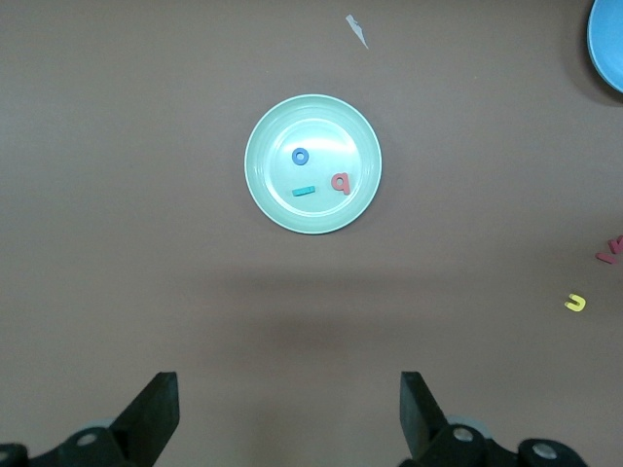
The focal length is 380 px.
Is the camera more than 1 m away from the spot at pixel column 326, row 412?
no

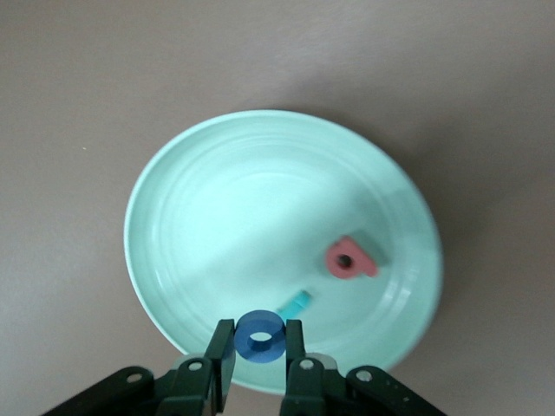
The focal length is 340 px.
Is the camera more than 0.6 m away from the spot at pixel column 106, row 367?
no

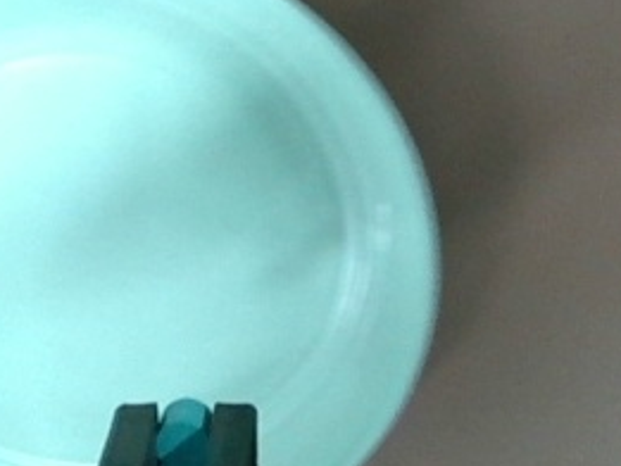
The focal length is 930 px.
Is the camera more than 0.5 m away from the spot at pixel column 13, row 17?
no

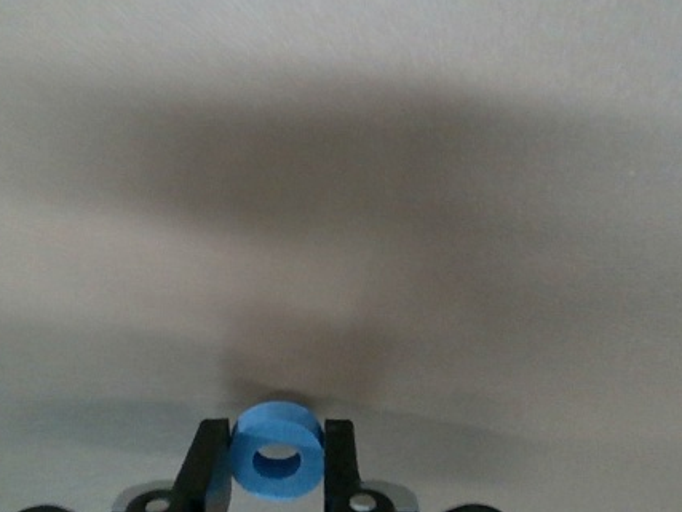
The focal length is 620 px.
Is the camera more than 0.28 m away from the spot at pixel column 79, row 367?
no

